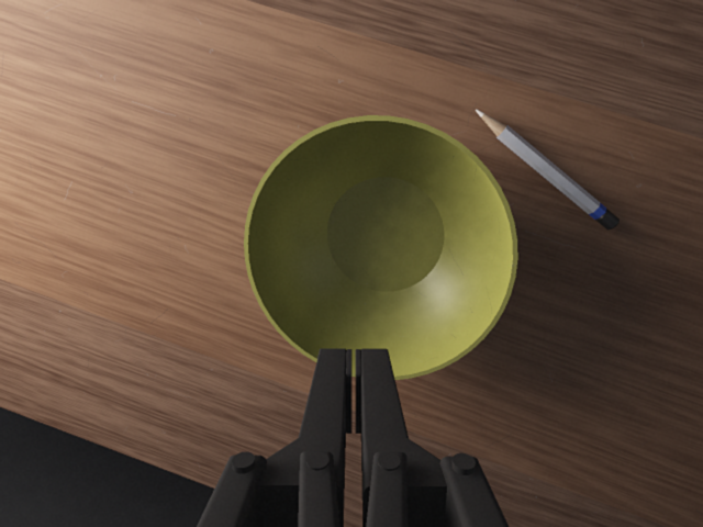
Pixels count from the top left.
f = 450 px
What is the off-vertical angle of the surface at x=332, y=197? about 52°
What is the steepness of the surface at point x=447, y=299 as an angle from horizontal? about 47°
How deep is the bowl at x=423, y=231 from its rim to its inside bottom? about 56 millimetres
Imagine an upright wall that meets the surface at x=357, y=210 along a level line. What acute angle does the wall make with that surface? about 90°
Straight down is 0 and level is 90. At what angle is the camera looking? about 20°
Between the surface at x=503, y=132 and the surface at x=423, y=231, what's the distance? about 80 millimetres
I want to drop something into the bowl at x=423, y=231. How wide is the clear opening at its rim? about 154 millimetres
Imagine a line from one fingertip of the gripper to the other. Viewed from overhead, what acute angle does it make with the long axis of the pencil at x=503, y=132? about 37°
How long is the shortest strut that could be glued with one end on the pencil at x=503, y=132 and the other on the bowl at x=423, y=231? about 39 millimetres
